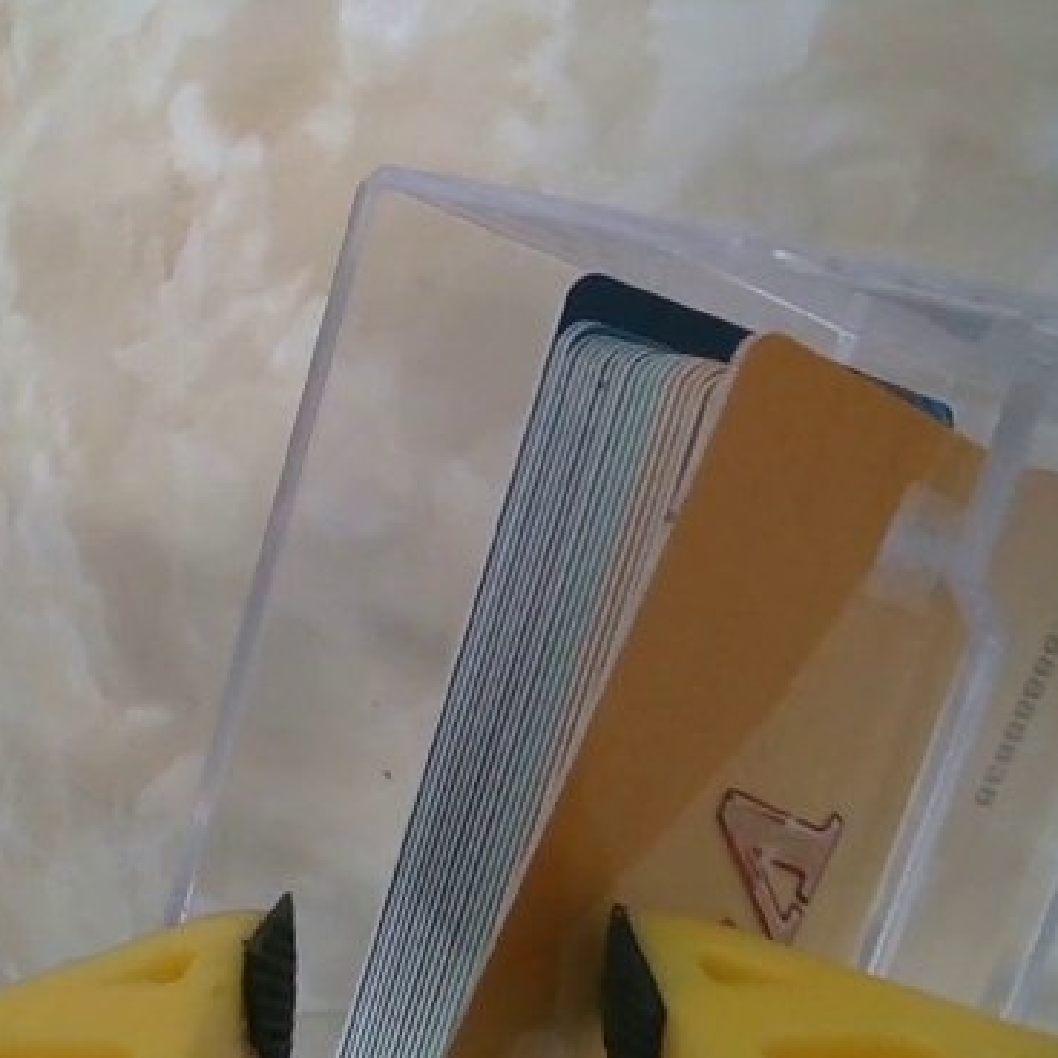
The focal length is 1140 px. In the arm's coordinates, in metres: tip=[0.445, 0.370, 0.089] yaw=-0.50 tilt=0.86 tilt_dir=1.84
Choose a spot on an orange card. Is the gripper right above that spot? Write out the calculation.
Orange card: pixel (786, 556)
Going straight down, the gripper lands at: (457, 962)
Error right in the picture ≈ 0.028 m
Error up in the picture ≈ 0.032 m
Picture right, in the arm's axes = (cos(yaw), sin(yaw)) = (cos(-0.50), sin(-0.50)) = (0.878, -0.479)
Picture up, in the arm's axes = (-sin(yaw), cos(yaw)) = (0.479, 0.878)
Move = error right × picture right + error up × picture up = 0.028 × (0.878, -0.479) + 0.032 × (0.479, 0.878) = (0.040, 0.015) m
New position = tip + move = (0.445, 0.370) + (0.040, 0.015) = (0.485, 0.385) m
Distance to move = √(0.040² + 0.015²) = 0.043 m
Lined up (within 0.02 m)? 0.043 ≥ 0.02, so no
